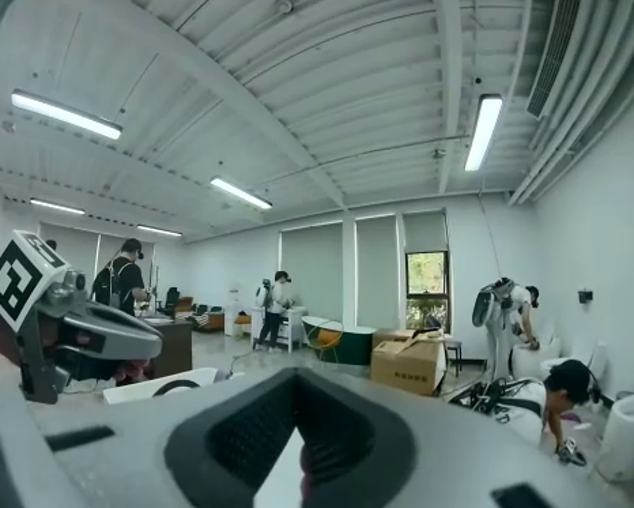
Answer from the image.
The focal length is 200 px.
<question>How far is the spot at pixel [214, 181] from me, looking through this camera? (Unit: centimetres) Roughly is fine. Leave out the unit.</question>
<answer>236</answer>
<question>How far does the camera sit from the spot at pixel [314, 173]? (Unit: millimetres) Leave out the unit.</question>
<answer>2638</answer>
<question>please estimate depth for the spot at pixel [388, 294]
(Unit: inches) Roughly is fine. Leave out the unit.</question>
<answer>133</answer>
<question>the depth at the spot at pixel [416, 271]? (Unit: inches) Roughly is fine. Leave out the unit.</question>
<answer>131</answer>
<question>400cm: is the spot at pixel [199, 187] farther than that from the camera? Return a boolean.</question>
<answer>False</answer>
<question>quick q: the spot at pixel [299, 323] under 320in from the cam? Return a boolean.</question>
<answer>True</answer>
